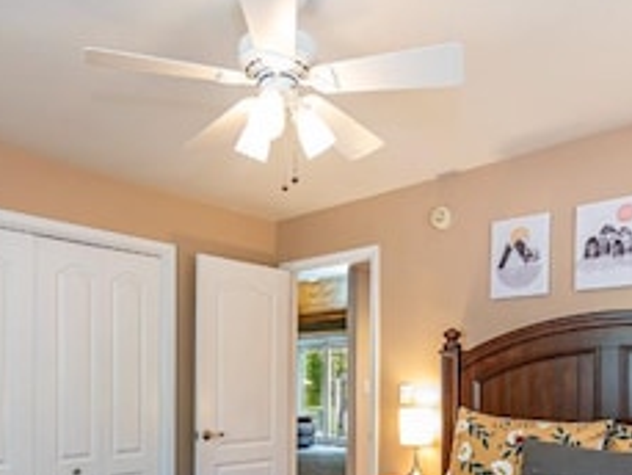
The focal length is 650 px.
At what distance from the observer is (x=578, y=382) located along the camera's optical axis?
9.92 feet

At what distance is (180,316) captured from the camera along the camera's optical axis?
3917 millimetres

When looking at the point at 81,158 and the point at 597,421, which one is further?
the point at 81,158

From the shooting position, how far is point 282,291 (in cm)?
437

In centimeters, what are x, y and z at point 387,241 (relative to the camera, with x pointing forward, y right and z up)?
(399, 39, -7)

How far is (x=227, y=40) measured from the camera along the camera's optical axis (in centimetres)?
236

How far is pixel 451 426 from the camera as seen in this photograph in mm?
3392

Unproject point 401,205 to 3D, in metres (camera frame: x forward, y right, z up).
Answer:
(3.97, 0.46, 0.14)

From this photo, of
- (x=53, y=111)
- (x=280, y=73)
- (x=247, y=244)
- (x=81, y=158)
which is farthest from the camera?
(x=247, y=244)

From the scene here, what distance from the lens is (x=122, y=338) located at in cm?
356

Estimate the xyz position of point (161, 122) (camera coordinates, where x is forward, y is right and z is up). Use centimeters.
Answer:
(302, -72, 48)

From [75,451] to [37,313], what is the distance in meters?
0.77

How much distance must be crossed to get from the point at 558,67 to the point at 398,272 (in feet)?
5.02

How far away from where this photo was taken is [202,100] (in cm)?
284

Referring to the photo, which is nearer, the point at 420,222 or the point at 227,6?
the point at 227,6

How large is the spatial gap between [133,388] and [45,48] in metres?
1.92

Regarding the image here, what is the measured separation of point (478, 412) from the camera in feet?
10.6

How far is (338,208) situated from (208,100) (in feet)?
5.35

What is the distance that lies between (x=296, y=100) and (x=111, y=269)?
1879mm

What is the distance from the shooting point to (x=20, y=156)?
3.30 meters

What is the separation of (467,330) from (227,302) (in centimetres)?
145

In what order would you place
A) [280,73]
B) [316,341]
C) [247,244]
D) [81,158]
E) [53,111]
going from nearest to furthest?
[280,73] < [53,111] < [81,158] < [247,244] < [316,341]
